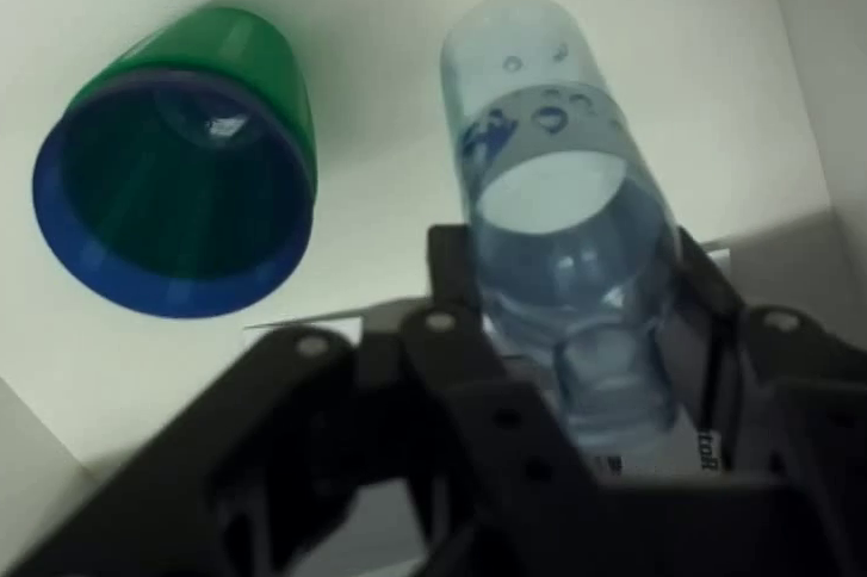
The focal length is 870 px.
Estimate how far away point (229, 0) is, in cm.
31.8
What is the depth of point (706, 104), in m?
0.333
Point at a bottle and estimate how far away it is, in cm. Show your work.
Position in the image: (570, 222)
Opposite edges: (472, 240), (665, 204)
Size in the image = √((665 − 472)² + (240 − 204)²) = 196 px
Physical size ≈ 3.4 cm
Depth = focal length × physical size / size in the image = 870 × 3.4 / 196 = 15.1 cm
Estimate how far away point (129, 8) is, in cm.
32.1
